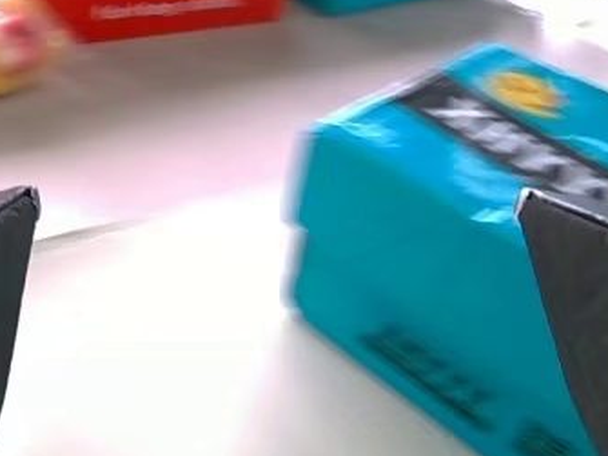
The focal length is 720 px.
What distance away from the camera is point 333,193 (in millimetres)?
227

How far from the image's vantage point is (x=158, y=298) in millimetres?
259

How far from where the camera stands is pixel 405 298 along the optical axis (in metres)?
0.226

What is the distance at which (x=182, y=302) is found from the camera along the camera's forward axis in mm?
260

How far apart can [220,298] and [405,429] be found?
7.9 centimetres

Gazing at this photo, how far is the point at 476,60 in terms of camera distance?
0.273 metres

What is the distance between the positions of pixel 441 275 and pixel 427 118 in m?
0.053

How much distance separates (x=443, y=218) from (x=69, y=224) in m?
0.151

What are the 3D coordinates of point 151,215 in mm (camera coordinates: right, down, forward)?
(-63, -5, 290)

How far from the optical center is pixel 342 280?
0.241 m

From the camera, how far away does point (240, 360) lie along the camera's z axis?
24.7cm

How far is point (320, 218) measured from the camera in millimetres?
236

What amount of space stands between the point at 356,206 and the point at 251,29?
27.3 cm

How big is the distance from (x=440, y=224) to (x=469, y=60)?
9.4cm

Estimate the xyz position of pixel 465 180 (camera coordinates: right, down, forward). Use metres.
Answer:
(0.045, -0.014, 0.210)

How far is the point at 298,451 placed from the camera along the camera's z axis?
0.737 ft

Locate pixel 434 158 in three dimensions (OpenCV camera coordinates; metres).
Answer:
(0.038, -0.021, 0.217)
